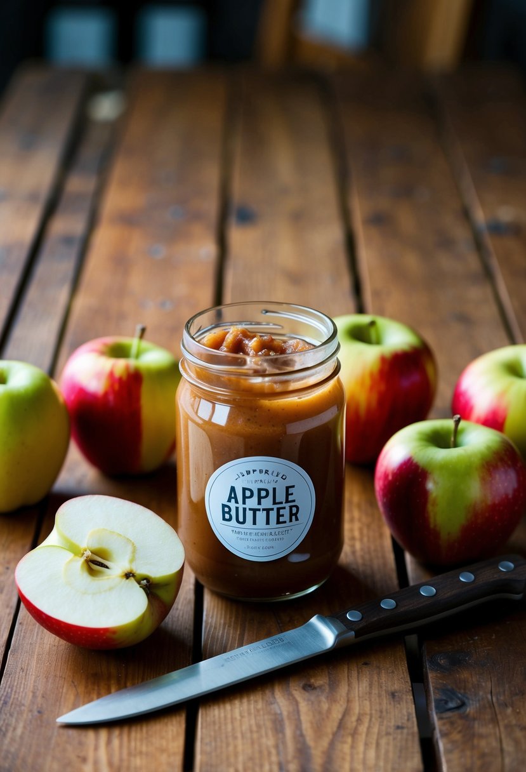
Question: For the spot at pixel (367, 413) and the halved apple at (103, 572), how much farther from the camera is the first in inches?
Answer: 5.4

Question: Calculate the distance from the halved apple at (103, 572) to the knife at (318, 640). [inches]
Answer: 4.1

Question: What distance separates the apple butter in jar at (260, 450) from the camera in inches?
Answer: 24.7

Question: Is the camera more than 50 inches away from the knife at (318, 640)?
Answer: No.

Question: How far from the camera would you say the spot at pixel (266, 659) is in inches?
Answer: 24.1

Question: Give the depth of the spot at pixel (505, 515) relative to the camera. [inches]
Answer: 26.6

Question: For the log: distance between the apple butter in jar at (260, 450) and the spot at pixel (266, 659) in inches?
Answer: 3.7

